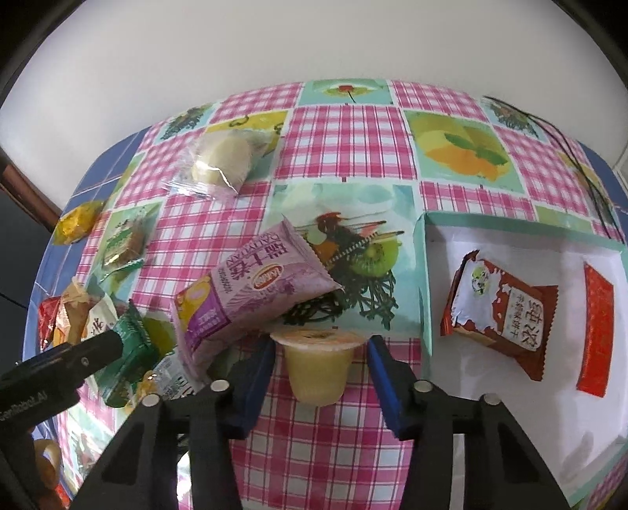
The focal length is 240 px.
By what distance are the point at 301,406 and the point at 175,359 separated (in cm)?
8.2

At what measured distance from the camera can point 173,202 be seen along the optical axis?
212 millimetres

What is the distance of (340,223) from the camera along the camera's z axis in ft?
0.568

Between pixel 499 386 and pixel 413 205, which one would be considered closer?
pixel 499 386

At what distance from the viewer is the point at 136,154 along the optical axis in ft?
0.939

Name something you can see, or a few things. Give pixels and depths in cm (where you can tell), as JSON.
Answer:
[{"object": "white tray", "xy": [546, 418]}, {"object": "black cable", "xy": [581, 168]}, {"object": "yellow jelly cup", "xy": [317, 362], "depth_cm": 10.2}, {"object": "purple snack pack", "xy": [251, 294], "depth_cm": 11.9}, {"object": "red pack", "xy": [597, 330]}, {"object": "brown-and-white pack", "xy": [498, 309], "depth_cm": 10.6}]

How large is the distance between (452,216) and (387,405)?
117 mm

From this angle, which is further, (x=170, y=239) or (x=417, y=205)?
(x=170, y=239)

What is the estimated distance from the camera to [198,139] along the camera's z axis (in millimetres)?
174

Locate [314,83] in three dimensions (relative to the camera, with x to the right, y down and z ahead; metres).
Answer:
(-0.005, -0.271, 0.261)

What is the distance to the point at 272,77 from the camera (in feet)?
0.874

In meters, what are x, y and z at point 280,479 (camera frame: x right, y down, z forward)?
(-0.024, 0.127, 0.109)

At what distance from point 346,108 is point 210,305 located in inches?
9.83

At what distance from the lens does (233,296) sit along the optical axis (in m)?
0.120

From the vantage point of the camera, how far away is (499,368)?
114mm

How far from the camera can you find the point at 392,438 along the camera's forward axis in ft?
0.371

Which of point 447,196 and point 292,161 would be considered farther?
point 292,161

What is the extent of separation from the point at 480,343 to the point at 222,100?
43.8 centimetres
